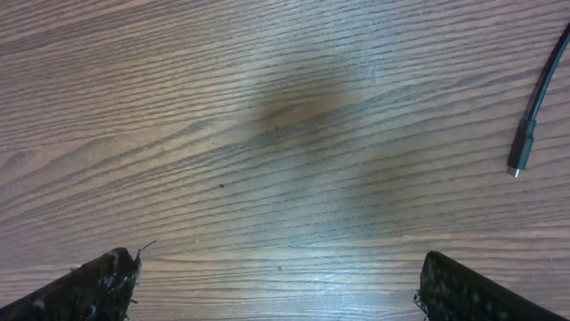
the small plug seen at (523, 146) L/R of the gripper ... right
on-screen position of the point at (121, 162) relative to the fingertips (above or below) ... above
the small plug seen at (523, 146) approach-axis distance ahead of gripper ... 11.7 cm
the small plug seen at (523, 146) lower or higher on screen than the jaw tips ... higher
